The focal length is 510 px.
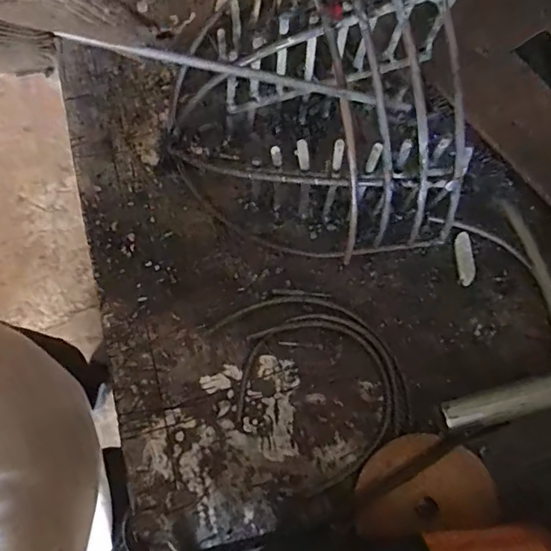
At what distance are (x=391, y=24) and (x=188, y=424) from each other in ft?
0.987

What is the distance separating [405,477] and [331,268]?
0.499 feet

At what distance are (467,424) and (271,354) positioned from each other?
13.8 centimetres

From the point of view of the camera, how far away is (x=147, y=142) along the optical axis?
0.395 meters

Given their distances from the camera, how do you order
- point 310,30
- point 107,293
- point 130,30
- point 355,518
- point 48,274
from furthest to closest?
point 48,274 → point 107,293 → point 355,518 → point 310,30 → point 130,30

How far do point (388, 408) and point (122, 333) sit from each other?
19.7 centimetres

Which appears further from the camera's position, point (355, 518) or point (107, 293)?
point (107, 293)

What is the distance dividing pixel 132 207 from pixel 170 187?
0.032 m

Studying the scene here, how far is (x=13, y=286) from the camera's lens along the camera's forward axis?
1.281 meters

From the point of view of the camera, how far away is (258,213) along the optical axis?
38.8 centimetres

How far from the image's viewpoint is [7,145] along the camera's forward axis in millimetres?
1369

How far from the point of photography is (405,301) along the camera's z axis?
0.377 metres

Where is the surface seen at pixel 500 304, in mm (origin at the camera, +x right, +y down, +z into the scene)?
(166, 21, 375)

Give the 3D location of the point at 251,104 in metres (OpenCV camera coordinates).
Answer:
(-0.017, -0.118, 0.350)

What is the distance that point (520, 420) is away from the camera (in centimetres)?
35.5

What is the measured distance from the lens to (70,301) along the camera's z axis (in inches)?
50.43

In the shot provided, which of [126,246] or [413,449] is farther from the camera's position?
[126,246]

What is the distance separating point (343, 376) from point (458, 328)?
0.305ft

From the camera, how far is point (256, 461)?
350 millimetres

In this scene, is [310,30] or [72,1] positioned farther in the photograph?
[310,30]

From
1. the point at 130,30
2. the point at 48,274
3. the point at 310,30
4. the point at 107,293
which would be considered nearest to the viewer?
the point at 130,30

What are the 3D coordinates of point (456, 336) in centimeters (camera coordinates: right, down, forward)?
(13.3, 4.5, 37.2)

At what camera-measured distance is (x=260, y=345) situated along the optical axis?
0.367 m
